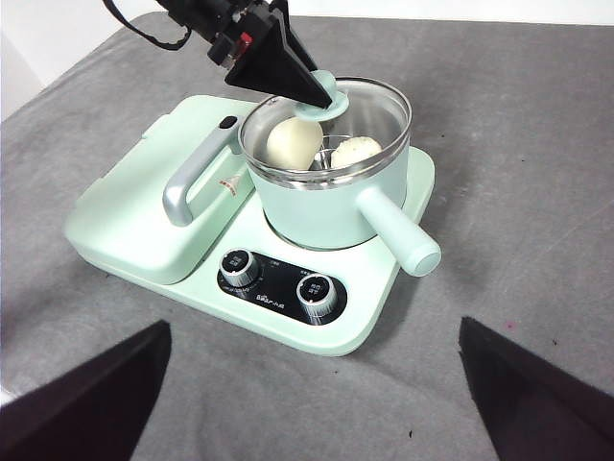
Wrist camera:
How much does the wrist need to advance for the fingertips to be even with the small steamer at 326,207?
The approach-axis offset between the TCP and the small steamer at 326,207 is 24.6 centimetres.

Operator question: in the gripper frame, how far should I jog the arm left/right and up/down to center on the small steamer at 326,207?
To line the gripper up with the small steamer at 326,207 in its own frame, it should move 1.0 centimetres right and 4.4 centimetres down.

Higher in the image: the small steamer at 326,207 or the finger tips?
The small steamer at 326,207 is higher in the image.

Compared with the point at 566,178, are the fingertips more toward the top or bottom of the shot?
The fingertips are nearer the bottom of the shot than the point at 566,178.

